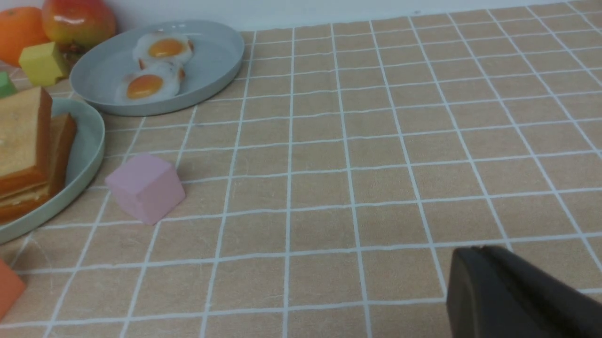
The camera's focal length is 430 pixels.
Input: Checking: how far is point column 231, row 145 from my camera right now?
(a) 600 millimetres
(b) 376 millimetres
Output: b
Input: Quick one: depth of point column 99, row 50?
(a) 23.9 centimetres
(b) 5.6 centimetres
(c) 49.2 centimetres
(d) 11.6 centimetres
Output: c
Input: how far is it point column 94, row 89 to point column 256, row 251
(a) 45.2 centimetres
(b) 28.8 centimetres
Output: b
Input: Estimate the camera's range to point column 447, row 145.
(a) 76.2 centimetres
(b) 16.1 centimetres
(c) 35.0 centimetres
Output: c
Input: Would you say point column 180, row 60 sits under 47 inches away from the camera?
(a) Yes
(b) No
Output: a
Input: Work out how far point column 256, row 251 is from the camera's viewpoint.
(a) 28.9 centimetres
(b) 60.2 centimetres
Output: a
